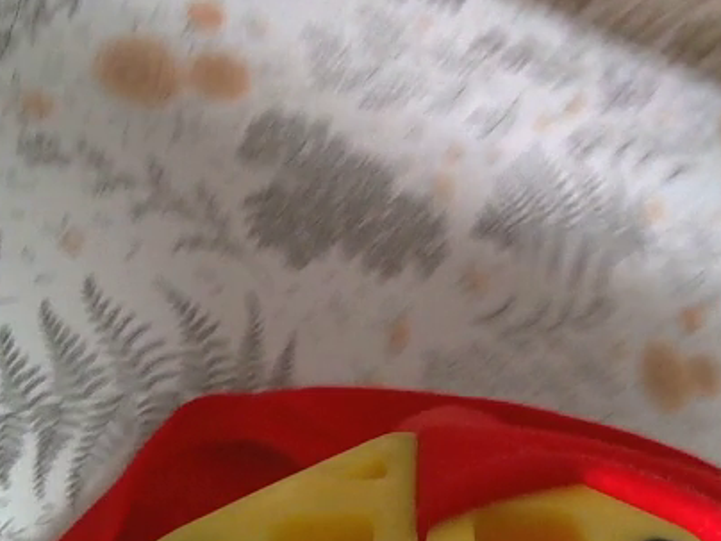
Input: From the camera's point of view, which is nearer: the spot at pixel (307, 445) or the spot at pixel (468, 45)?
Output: spot at pixel (307, 445)
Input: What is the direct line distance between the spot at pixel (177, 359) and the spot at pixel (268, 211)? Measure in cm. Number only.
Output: 8.8
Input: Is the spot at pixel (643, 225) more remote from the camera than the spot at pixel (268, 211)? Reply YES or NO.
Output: YES
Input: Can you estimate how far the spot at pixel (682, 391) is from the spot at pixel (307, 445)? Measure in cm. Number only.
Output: 27.3
